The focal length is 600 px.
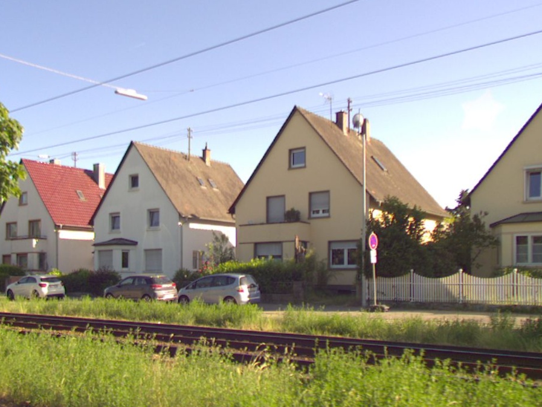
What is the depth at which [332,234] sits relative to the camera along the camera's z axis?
33.6 meters

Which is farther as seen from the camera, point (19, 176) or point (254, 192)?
point (254, 192)

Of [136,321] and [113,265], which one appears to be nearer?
[136,321]

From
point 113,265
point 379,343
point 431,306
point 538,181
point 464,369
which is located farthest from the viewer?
point 113,265

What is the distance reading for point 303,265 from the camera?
3102 centimetres

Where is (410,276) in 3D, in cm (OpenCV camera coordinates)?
(546, 284, 2489)

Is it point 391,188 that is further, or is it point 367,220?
point 391,188

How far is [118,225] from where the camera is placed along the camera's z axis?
4357cm

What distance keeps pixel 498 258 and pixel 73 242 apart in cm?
3329

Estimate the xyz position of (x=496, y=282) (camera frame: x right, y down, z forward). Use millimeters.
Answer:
(8624, 3052, 24766)

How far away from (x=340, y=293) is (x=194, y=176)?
1801 centimetres

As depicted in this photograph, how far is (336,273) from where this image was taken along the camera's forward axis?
1317 inches

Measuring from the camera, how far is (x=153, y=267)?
41.0 meters

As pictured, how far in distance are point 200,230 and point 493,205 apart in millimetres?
19448

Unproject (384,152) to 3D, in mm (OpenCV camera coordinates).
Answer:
(7863, -3404, 45077)

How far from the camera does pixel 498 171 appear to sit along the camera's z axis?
96.8ft

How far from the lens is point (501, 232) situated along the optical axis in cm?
2786

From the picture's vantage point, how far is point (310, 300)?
28.0 m

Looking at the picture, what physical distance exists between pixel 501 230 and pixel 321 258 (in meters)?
9.48

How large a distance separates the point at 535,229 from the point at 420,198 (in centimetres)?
1480

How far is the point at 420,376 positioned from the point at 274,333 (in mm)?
6000

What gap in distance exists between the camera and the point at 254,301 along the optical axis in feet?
81.8

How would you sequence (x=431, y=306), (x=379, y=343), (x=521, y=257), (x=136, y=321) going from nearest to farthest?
1. (x=379, y=343)
2. (x=136, y=321)
3. (x=431, y=306)
4. (x=521, y=257)
